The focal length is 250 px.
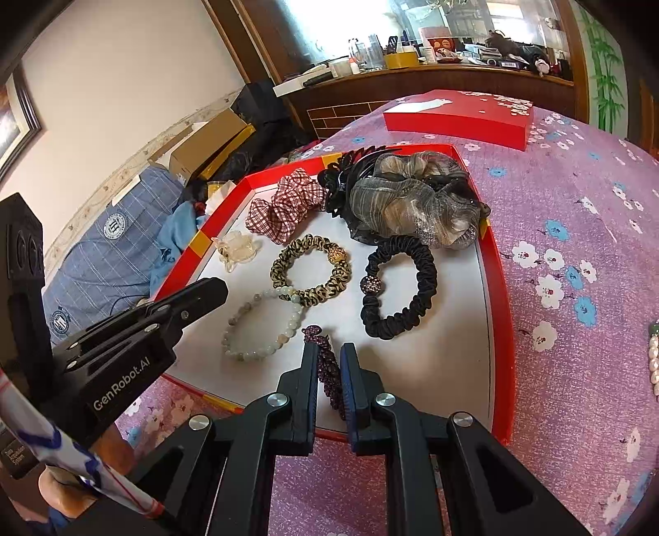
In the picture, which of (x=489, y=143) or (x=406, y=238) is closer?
(x=406, y=238)

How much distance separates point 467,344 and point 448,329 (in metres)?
0.014

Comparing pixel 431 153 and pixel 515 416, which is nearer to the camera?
pixel 515 416

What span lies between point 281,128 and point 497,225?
3.860 ft

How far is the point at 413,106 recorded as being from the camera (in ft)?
1.086

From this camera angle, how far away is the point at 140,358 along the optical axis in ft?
0.259

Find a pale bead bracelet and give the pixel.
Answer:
(264, 326)

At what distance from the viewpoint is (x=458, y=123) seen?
0.269m

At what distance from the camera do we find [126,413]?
165 millimetres

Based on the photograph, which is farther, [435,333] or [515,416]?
[435,333]

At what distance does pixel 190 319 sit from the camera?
0.433 ft

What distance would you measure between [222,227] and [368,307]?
0.697 ft

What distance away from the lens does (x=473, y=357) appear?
11.4cm

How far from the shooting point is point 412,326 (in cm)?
12.5

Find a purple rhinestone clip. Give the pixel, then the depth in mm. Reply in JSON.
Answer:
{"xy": [328, 371], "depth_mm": 123}

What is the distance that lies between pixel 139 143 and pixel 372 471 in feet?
5.192

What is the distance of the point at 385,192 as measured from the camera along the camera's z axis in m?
0.134

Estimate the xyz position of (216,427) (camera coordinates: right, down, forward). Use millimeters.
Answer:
(-35, 46, 68)

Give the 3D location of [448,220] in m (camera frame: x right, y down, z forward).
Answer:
(0.070, -0.036, 0.128)
